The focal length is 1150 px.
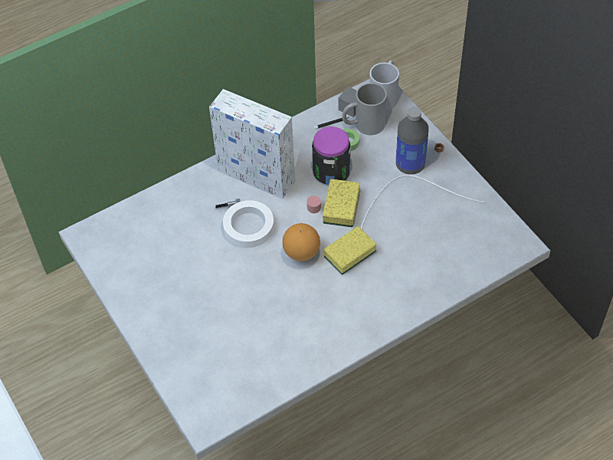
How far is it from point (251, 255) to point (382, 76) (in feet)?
1.85

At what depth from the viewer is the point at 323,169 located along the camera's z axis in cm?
254.8

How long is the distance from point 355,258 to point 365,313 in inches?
4.92

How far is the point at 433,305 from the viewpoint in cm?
240.6

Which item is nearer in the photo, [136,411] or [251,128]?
[251,128]

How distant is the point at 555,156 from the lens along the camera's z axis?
278.0cm

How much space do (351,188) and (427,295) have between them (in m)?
0.30

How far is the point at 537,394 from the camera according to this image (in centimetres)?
295.6

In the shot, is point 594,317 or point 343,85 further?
point 343,85

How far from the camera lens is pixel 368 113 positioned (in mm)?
2616

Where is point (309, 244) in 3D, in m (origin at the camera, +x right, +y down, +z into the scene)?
(0.007, 0.030, 2.427)

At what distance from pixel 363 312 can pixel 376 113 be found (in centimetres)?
49.1

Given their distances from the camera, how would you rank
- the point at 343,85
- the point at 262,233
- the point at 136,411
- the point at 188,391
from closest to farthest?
the point at 188,391
the point at 262,233
the point at 136,411
the point at 343,85

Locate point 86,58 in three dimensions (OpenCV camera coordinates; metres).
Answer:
(-0.518, -0.404, 2.706)

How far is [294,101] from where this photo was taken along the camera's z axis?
3.27m

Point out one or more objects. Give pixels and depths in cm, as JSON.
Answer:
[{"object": "cylinder", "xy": [313, 204], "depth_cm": 253.6}]

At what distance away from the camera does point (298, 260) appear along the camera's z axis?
2.45 metres

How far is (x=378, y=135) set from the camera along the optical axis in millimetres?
2678
